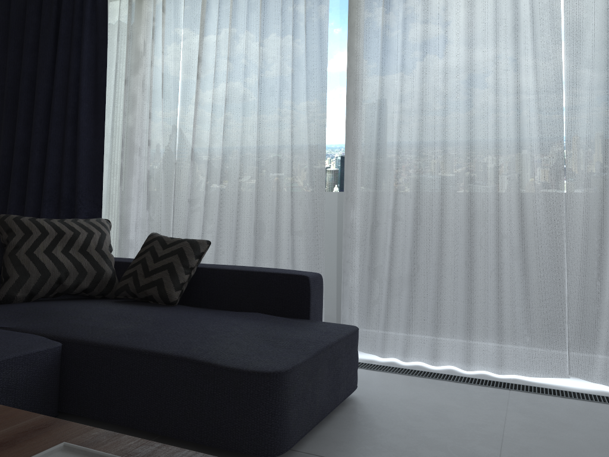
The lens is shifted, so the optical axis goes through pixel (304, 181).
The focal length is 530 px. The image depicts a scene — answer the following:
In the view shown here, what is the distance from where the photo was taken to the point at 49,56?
13.4 feet

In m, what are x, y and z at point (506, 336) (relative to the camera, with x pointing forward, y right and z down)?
(2.65, 1.02, 0.78)

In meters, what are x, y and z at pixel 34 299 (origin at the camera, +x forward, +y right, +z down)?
(2.59, -1.33, 0.58)

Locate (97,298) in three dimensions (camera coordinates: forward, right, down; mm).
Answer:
(2787, -1099, 619)

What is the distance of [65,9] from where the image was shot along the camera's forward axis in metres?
4.04

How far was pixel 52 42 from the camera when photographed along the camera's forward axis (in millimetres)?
4082

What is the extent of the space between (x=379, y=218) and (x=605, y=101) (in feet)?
4.11

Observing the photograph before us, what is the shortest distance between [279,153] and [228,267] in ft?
2.94

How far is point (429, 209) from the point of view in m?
2.88

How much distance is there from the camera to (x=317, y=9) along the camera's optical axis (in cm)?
329

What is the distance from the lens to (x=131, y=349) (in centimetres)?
180

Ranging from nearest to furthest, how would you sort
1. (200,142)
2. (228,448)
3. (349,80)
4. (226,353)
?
(228,448) → (226,353) → (349,80) → (200,142)

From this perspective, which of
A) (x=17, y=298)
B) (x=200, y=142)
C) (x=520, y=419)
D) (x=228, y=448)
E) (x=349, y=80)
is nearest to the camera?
(x=228, y=448)

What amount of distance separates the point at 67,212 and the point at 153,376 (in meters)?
2.53

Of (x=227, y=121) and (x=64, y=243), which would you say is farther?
(x=227, y=121)

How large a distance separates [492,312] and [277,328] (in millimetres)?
1215

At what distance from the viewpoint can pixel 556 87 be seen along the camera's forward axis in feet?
8.70

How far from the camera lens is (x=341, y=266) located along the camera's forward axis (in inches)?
126

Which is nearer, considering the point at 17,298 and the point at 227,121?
the point at 17,298

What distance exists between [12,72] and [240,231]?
2.44 meters

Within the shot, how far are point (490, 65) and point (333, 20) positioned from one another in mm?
1054

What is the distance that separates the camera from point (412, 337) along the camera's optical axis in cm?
283

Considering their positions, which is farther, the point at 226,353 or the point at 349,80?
the point at 349,80
